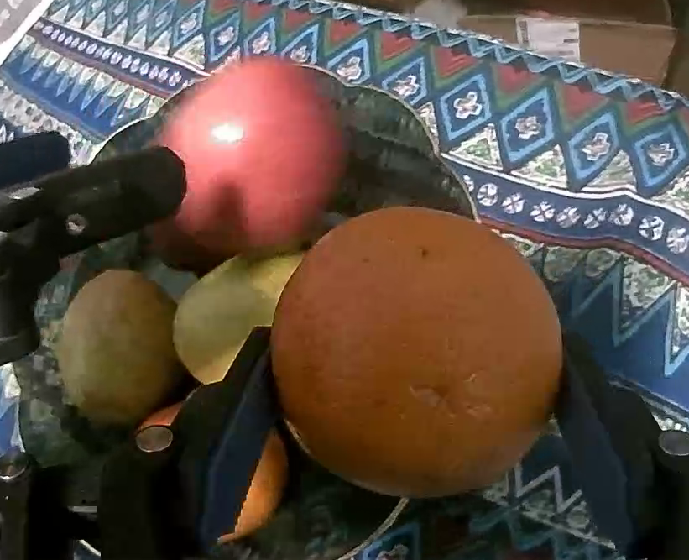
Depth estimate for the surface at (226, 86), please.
0.163 m or so.

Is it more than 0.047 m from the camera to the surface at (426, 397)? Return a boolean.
True

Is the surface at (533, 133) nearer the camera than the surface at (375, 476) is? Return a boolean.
False

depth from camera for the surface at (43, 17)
Approximately 0.414 m.

